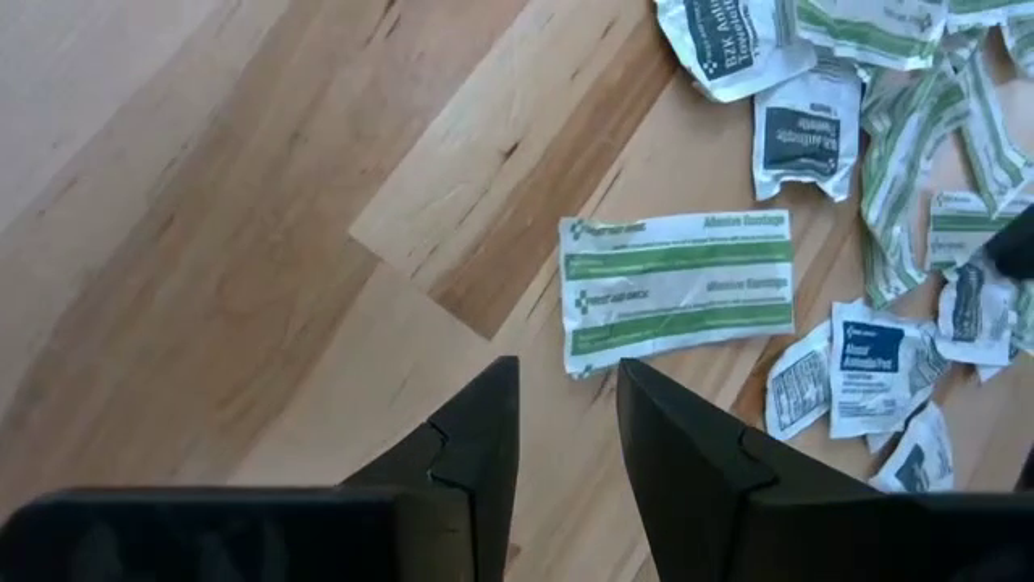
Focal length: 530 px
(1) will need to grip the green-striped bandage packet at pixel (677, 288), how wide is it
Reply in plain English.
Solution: Best guess: 4.1 centimetres.
